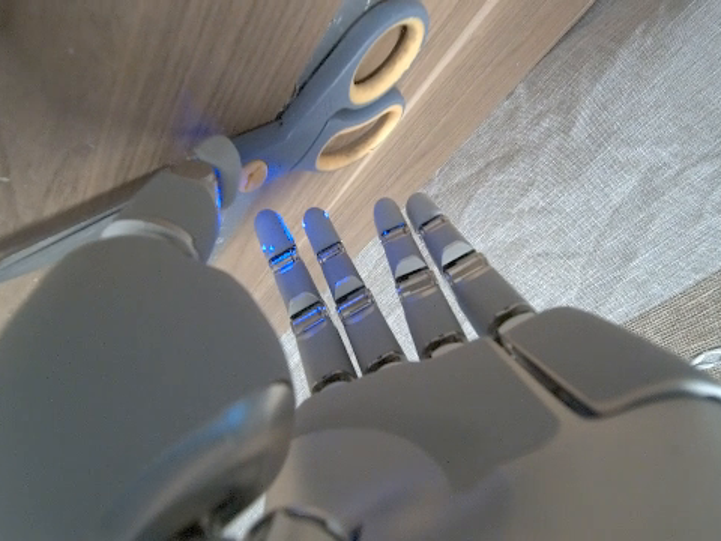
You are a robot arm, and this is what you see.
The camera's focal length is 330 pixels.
<question>what is distance between the point at (470, 60) and the scissors at (256, 143)
[mm]</question>
<answer>175 millimetres</answer>
<question>From this vantage point, how far off is the point at (415, 99) (mm)?</question>
<answer>227 millimetres</answer>
<question>How far is the point at (415, 99) located from the point at (607, 227) (mm)?</question>
<answer>209 millimetres</answer>
<question>Guess how far the scissors at (256, 143) is from the lens. [mm]</question>
<answer>142 millimetres</answer>
